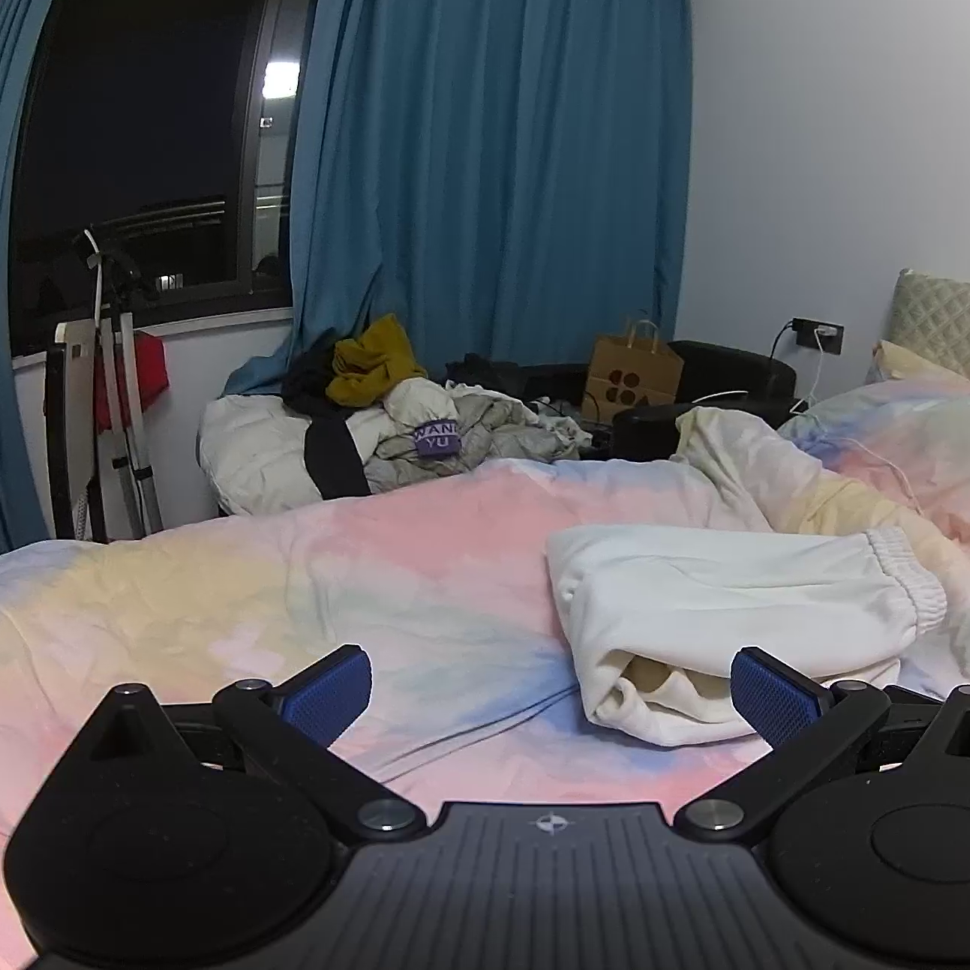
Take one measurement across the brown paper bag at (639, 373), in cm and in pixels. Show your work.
True size ~ 30.3 cm
Edge pixels: (588, 365), (679, 380)
Size in the image = sqrt((679 - 588)**2 + (380 - 365)**2) = 92 px
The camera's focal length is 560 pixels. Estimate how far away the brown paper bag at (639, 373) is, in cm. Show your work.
Depth = focal length * true size / size in the image = 560 * 30.3 / 92 = 184.4 cm
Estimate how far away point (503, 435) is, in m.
1.389
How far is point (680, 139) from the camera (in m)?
1.826
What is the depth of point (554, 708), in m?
0.460
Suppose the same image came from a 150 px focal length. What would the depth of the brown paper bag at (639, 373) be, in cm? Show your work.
Depth = focal length * true size / size in the image = 150 * 30.3 / 92 = 49.4 cm
